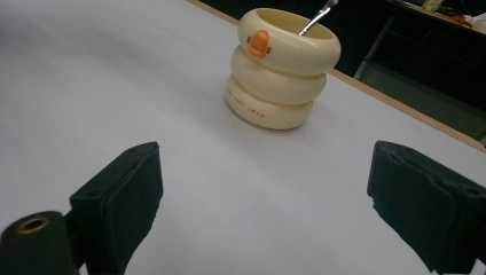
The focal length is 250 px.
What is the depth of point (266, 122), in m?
0.254
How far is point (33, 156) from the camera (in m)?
0.176
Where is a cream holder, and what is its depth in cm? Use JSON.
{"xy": [282, 60], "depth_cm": 21.4}
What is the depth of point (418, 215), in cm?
7.4
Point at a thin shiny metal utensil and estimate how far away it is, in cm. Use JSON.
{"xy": [311, 23], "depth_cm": 25.0}
